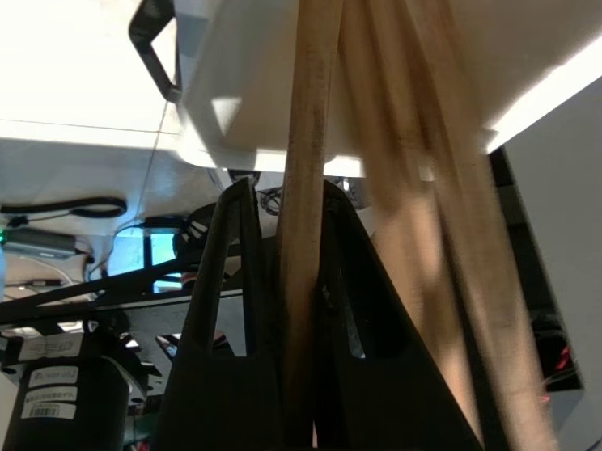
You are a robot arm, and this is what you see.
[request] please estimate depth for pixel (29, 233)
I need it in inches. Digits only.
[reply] 51.0
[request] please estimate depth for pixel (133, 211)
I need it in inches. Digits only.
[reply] 52.5
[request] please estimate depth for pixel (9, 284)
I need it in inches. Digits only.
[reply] 59.2
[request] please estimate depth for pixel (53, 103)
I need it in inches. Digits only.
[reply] 37.2
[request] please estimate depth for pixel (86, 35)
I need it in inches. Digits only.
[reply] 32.4
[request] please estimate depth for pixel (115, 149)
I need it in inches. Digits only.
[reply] 43.4
